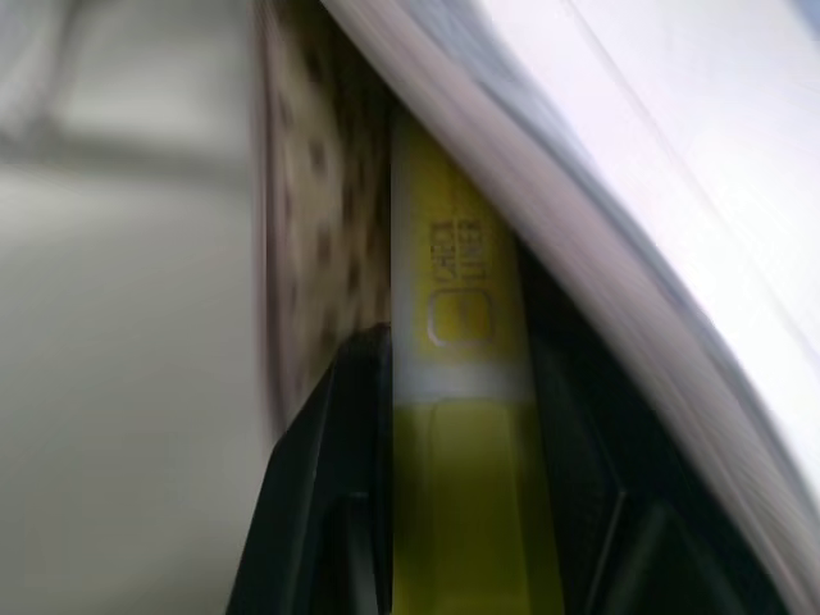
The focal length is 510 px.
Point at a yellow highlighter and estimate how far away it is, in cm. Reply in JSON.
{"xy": [459, 386], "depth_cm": 8.5}
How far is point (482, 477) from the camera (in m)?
0.076
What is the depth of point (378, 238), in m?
0.102
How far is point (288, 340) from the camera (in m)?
0.094
